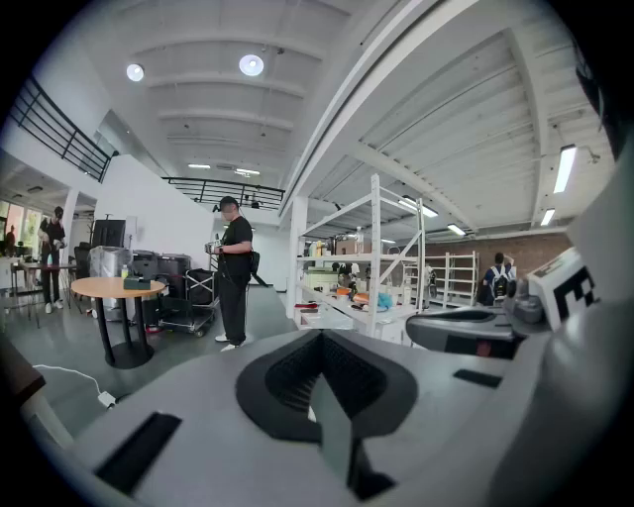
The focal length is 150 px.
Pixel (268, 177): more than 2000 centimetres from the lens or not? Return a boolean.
false
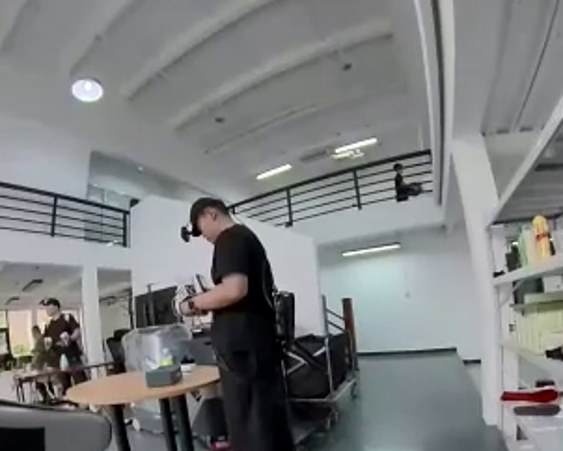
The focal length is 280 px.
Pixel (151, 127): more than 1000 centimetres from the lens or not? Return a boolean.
false
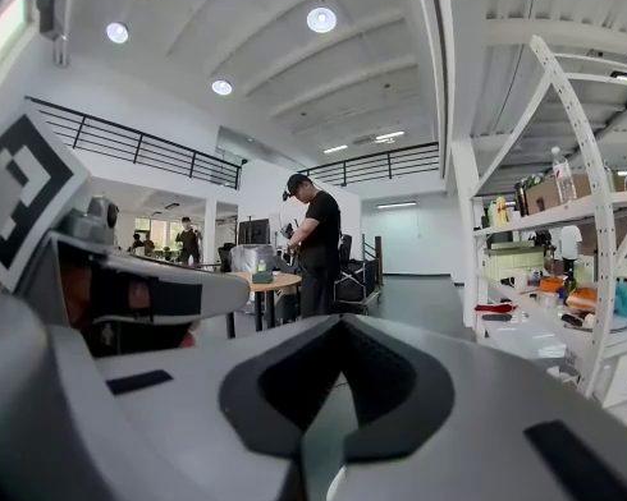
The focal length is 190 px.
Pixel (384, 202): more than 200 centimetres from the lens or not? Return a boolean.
true
